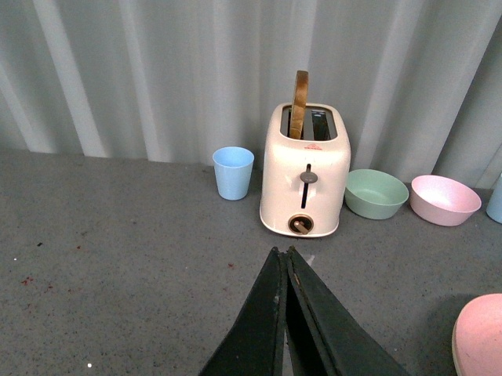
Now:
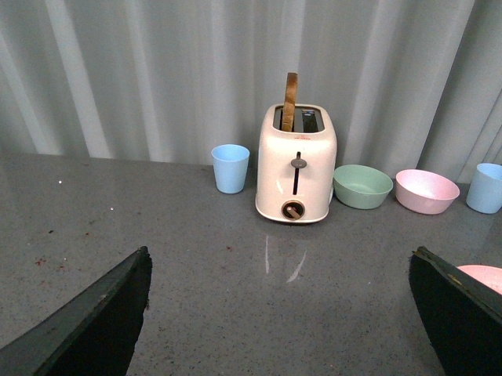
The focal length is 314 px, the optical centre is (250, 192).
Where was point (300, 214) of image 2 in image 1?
[308, 228]
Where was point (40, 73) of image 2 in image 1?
[27, 66]
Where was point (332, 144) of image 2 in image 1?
[345, 155]
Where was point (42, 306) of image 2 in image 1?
[27, 335]
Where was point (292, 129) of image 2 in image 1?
[302, 134]
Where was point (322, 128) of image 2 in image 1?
[334, 135]
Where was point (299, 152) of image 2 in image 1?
[309, 164]
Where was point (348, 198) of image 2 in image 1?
[360, 207]
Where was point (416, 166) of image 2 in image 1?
[433, 170]
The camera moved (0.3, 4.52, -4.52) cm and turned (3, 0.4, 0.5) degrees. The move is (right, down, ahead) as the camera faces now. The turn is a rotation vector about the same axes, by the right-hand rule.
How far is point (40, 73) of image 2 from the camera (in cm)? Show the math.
In image 1: (27, 66)
Lens distortion: small
With the camera's turn undone = (27, 66) rotated by (-3, -0.4, -0.5) degrees = (27, 86)
Disparity in x = 27 − 40 = -13 px
Pixels from centre = 27 − 250 = -223 px
Depth = (focal length × move right − pixels from centre × move ahead) ÷ disparity = (314 × 0.3 − (-223) × (-4.52)) ÷ (-13) = (94.2 − 1007.96) ÷ (-13) = -913.76 ÷ (-13) = 70.3 cm
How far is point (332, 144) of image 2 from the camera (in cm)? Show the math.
In image 1: (345, 155)
Lens distortion: small
With the camera's turn undone = (345, 155) rotated by (-3, -0.4, -0.5) degrees = (342, 171)
Disparity in y = 171 − 144 = 27 px
Pixels from centre = 171 − 192 = -21 px
Depth = (focal length × move down − pixels from centre × move ahead) ÷ disparity = (314 × 4.52 − (-21) × (-4.52)) ÷ 27 = (1419.28 − 94.92) ÷ 27 = 1324.36 ÷ 27 = 49.1 cm
